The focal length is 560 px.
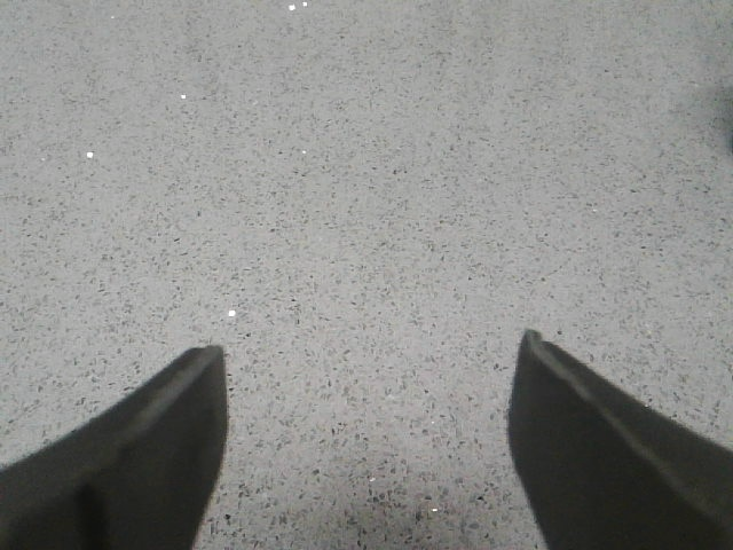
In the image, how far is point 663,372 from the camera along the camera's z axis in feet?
0.94

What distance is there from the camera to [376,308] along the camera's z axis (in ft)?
1.01

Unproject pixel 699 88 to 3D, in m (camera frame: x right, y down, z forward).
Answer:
(0.241, -0.117, 0.412)

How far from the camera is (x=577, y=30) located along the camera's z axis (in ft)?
1.49

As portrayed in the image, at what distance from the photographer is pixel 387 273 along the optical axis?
0.32m

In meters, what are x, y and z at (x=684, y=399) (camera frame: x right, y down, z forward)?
(0.156, 0.074, 0.279)

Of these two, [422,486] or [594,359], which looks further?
[594,359]

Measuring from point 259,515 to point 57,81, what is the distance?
0.35m

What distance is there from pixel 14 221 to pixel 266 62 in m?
0.21

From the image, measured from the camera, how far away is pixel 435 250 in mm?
331

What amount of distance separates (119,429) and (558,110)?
0.38 m

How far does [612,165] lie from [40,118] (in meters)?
0.39

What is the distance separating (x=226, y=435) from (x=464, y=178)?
10.85 inches

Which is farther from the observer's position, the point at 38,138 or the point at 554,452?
the point at 38,138

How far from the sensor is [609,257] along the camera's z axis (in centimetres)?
32.8

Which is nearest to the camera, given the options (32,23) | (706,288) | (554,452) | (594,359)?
(554,452)

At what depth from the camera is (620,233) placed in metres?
0.34

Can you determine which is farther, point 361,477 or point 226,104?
point 226,104

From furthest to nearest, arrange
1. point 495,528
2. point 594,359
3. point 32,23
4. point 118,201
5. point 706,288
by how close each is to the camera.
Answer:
point 32,23, point 118,201, point 706,288, point 594,359, point 495,528

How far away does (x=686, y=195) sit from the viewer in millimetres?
354

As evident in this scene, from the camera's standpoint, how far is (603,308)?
0.31 m

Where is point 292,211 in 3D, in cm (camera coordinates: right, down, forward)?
(-4.7, -2.4, 34.9)

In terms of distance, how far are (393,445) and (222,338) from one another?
0.10m
